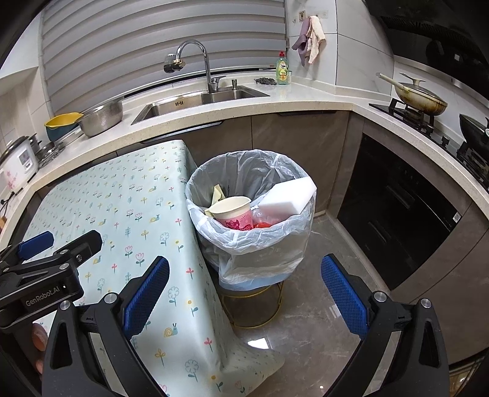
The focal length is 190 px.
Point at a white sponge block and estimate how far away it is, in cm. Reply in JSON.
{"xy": [286, 200], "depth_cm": 31.6}
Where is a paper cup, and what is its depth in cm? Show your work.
Pixel: (231, 213)
Endpoints: (213, 215), (251, 212)
Size in the image = sqrt((251 - 213)^2 + (215 - 212)^2) = 38 px
Physical size ≈ 7.0 cm
Distance from the camera = focal length * physical size / size in the image = 190 * 7.0 / 38 = 35.0 cm
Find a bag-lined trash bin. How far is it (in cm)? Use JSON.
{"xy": [250, 259], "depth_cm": 31.8}
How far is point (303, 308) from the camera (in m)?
0.822
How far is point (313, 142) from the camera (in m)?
0.794
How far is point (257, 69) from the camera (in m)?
1.028
